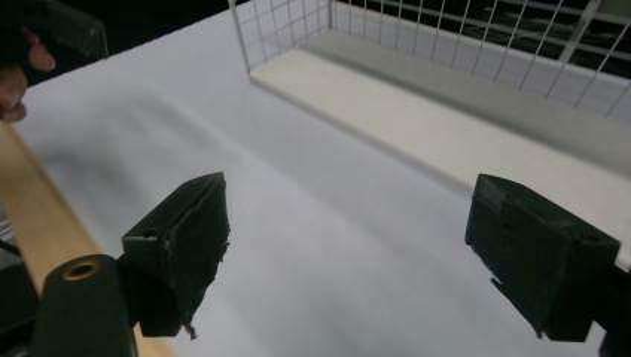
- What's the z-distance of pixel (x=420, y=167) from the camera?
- 0.282 m
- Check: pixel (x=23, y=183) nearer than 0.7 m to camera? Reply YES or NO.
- YES
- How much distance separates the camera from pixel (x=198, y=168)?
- 0.309 m
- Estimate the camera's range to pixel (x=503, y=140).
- 0.286 m
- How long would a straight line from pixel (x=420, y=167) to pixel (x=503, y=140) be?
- 0.079 m
